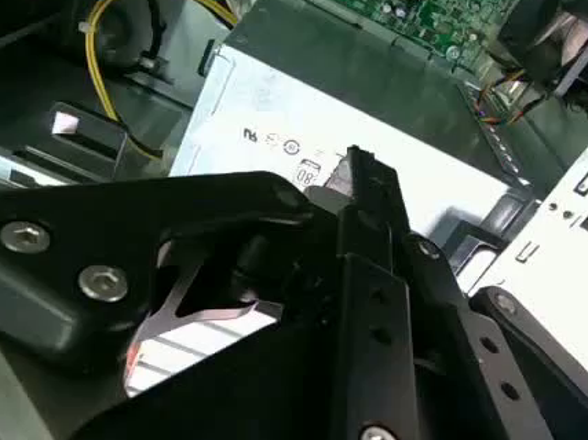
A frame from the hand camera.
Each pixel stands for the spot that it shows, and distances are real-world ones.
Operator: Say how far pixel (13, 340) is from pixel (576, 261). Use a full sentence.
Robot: Measured in 3D, the distance from pixel (13, 340) to pixel (576, 261) is 436mm.
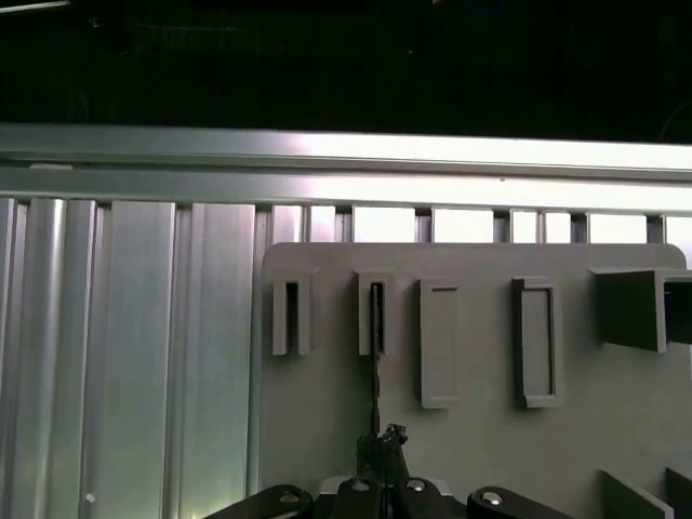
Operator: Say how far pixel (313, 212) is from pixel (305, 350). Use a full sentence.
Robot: Measured in 3D, the distance from pixel (313, 212) to pixel (305, 350) is 70mm.
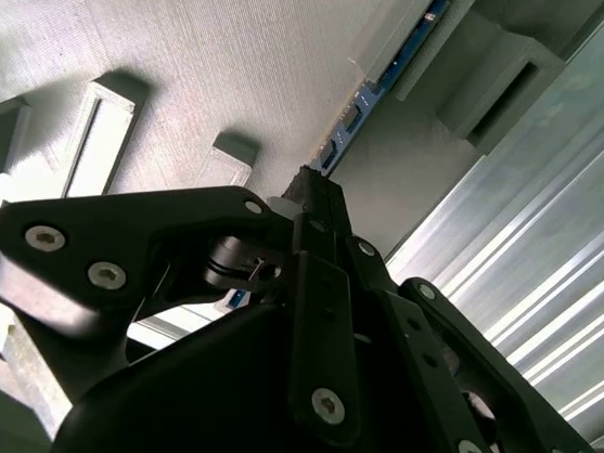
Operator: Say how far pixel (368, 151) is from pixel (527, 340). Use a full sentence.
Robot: Measured in 3D, the distance from pixel (368, 151) to pixel (527, 340) is 143mm.
